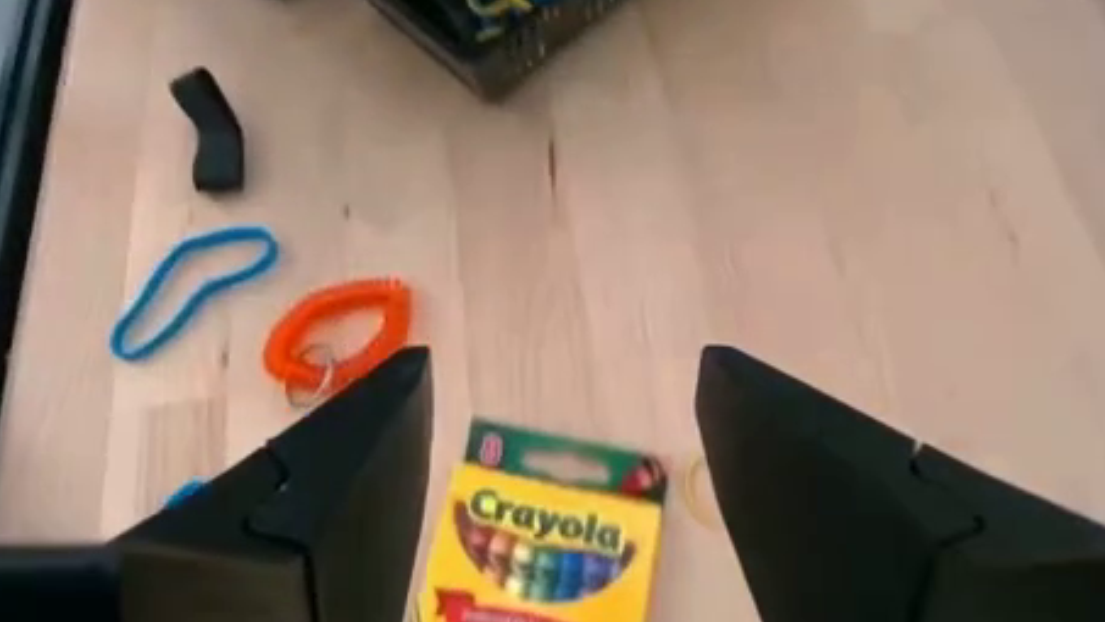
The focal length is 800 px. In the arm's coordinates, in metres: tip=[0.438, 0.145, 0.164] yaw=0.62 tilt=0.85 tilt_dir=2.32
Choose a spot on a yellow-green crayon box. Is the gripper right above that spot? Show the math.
Yellow-green crayon box: pixel (542, 569)
Spot straight below the gripper: (610, 542)
Offset right in the image ~ -0.022 m
Offset up in the image ~ -0.008 m
Image right, in the arm's axes = (cos(yaw), sin(yaw)) = (cos(0.62), sin(0.62)) = (0.814, 0.581)
Image up, in the arm's axes = (-sin(yaw), cos(yaw)) = (-0.581, 0.814)
Move = offset right * image right + offset up * image up = -0.022 * (0.814, 0.581) + (-0.008) * (-0.581, 0.814) = (-0.013, -0.019) m
Target = tip + move = (0.438, 0.145) + (-0.013, -0.019) = (0.425, 0.126) m
Length of the move = sqrt((-0.013)**2 + (-0.019)**2) = 0.023 m
Lined up (within 0.02 m)? 0.023 >= 0.02, so no
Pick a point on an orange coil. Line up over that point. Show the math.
Orange coil: pixel (335, 330)
Spot straight below the gripper: (610, 542)
Offset right in the image ~ -0.102 m
Offset up in the image ~ 0.080 m
Image right, in the arm's axes = (cos(yaw), sin(yaw)) = (cos(0.62), sin(0.62)) = (0.814, 0.581)
Image up, in the arm's axes = (-sin(yaw), cos(yaw)) = (-0.581, 0.814)
Move = offset right * image right + offset up * image up = -0.102 * (0.814, 0.581) + 0.080 * (-0.581, 0.814) = (-0.130, 0.006) m
Target = tip + move = (0.438, 0.145) + (-0.130, 0.006) = (0.308, 0.151) m
Length of the move = sqrt((-0.130)**2 + 0.006**2) = 0.130 m
Already lined up (within 0.02 m)? 0.130 >= 0.02, so no
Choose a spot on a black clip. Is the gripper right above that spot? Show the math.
Black clip: pixel (213, 130)
Spot straight below the gripper: (610, 542)
Offset right in the image ~ -0.162 m
Offset up in the image ~ 0.171 m
Image right, in the arm's axes = (cos(yaw), sin(yaw)) = (cos(0.62), sin(0.62)) = (0.814, 0.581)
Image up, in the arm's axes = (-sin(yaw), cos(yaw)) = (-0.581, 0.814)
Move = offset right * image right + offset up * image up = -0.162 * (0.814, 0.581) + 0.171 * (-0.581, 0.814) = (-0.231, 0.045) m
Target = tip + move = (0.438, 0.145) + (-0.231, 0.045) = (0.207, 0.190) m
Length of the move = sqrt((-0.231)**2 + 0.045**2) = 0.235 m
Lined up (within 0.02 m)? 0.235 >= 0.02, so no
